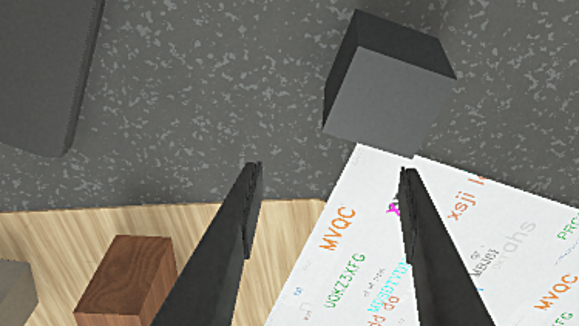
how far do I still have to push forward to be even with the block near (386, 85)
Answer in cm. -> 4 cm
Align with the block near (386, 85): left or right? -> Right
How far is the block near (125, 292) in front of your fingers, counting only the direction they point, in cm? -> 4 cm
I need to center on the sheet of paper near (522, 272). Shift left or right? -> Right
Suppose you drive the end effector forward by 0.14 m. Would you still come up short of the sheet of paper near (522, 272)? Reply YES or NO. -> NO
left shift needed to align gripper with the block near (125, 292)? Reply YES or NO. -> YES
